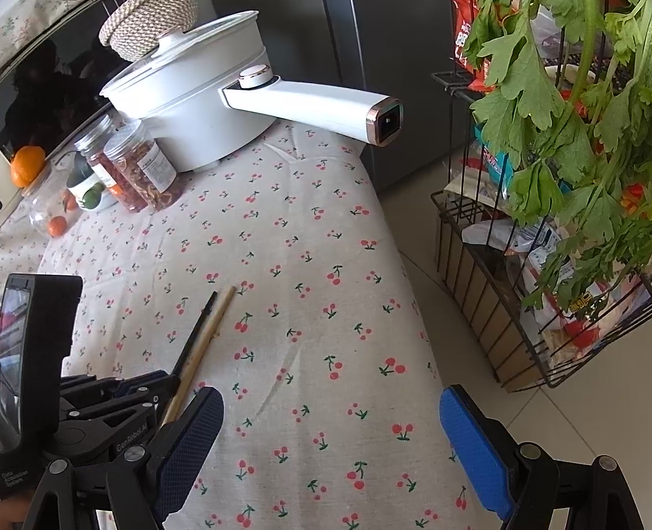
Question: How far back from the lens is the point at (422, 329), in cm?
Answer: 22.1 cm

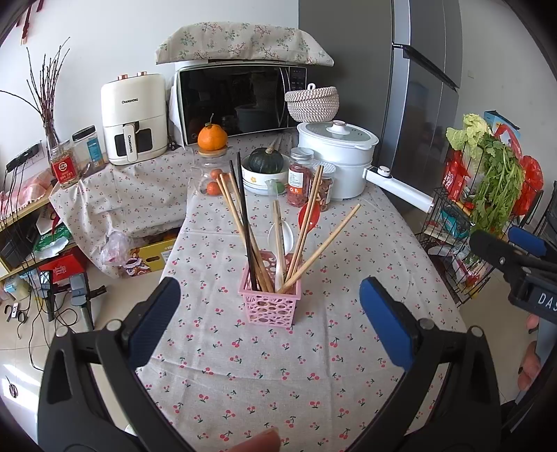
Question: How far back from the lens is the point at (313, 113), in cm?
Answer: 56.3 cm

